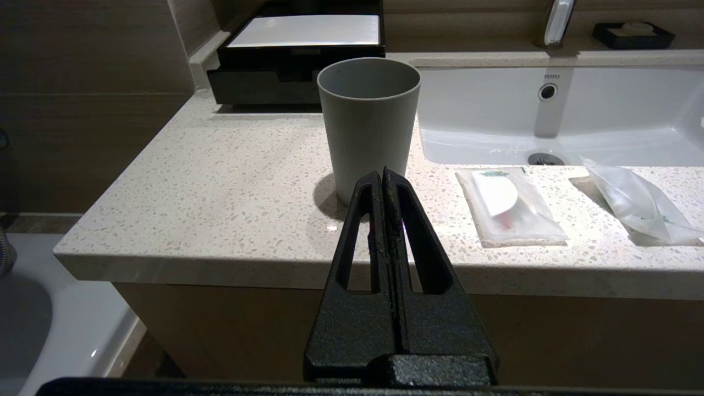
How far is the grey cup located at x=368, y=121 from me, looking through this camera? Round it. About 24 cm.
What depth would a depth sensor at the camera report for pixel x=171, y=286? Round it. 33 cm from the camera.
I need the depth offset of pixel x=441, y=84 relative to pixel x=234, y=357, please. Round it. Approximately 16 cm.
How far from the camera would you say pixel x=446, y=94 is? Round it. It's roughly 61 cm from the lens.
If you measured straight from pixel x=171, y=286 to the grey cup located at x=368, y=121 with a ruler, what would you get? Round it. It's about 24 cm.
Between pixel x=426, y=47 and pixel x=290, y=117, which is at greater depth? Pixel x=426, y=47, it's more distant.
